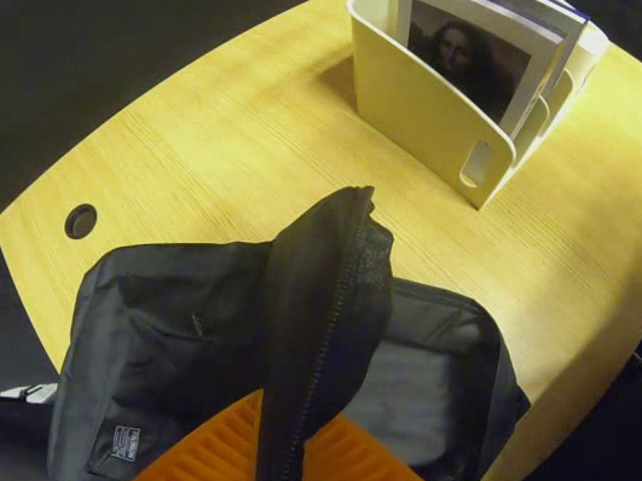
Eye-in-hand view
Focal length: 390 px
Point to the black schoolbag. If it isn't there, say n/a.
x=156, y=347
Work out how far the wooden table at x=223, y=142 is from the camera's viewpoint. Report lengths in centimetres. If it isn't there, say n/a.
I'd say 50.4 cm.
Of the white bookshelf at x=416, y=111 and pixel x=212, y=133, which lies nearer to the camera? If it isn't there, say n/a.
The white bookshelf at x=416, y=111 is in front.
